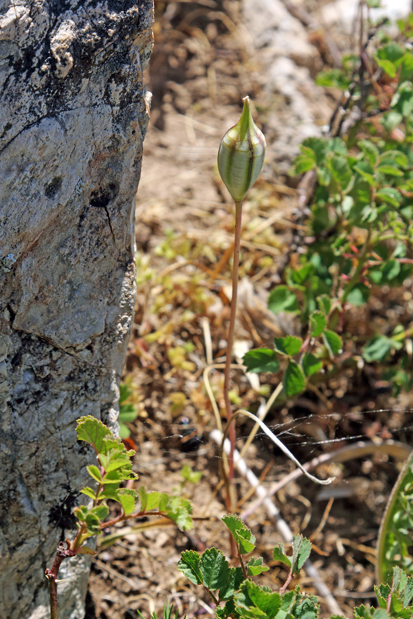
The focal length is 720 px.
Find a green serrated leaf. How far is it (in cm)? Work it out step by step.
Location: (240, 533)
Opposite edges: (228, 514), (252, 551)
Size in the image = √((252 − 228)² + (551 − 514)²) = 44 px
Physical size ≈ 1.4 cm
Depth = focal length × physical size / size in the image = 720 × 1.4 / 44 = 22.9 cm
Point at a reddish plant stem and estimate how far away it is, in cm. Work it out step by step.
Location: (231, 338)
Opposite edges: (229, 509), (236, 202)
Size in the image = √((236 − 229)² + (509 − 202)²) = 307 px
Physical size ≈ 11.9 cm
Depth = focal length × physical size / size in the image = 720 × 11.9 / 307 = 27.9 cm
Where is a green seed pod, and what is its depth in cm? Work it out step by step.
Location: (241, 154)
Opposite edges: (235, 200), (248, 97)
Size in the image = √((248 − 235)² + (200 − 97)²) = 104 px
Physical size ≈ 3.4 cm
Depth = focal length × physical size / size in the image = 720 × 3.4 / 104 = 23.5 cm
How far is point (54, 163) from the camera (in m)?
0.24
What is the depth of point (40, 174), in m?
0.24
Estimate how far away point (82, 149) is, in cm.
24.8
